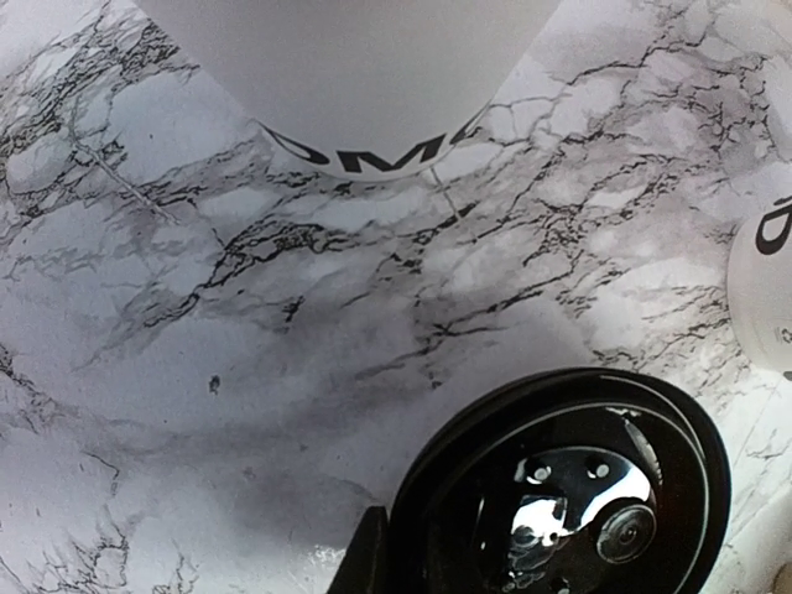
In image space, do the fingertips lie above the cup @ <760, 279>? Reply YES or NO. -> NO
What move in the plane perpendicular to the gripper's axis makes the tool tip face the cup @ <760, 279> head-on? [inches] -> right: 4.3 in / up: 2.1 in
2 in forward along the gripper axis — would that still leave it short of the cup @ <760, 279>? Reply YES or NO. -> NO
